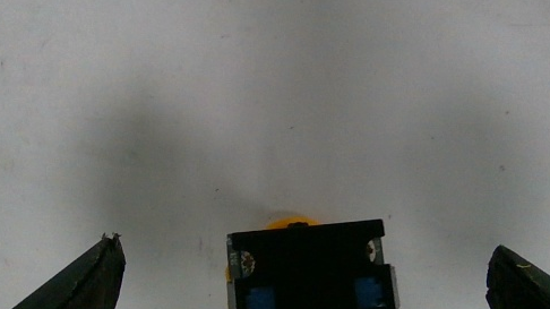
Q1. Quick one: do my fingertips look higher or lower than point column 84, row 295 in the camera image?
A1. higher

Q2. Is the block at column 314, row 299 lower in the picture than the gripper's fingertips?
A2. yes

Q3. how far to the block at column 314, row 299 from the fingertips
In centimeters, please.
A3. 1.4 centimeters

